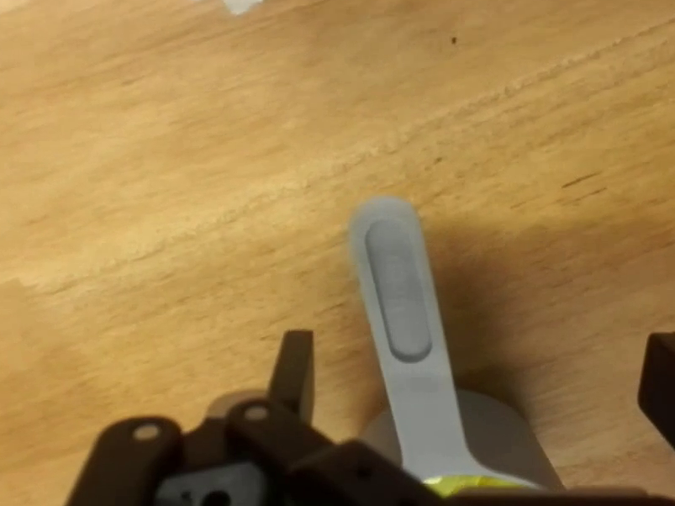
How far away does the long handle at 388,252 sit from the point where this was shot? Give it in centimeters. About 15.9 cm from the camera.
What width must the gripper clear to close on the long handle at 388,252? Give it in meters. It's about 0.019 m across.
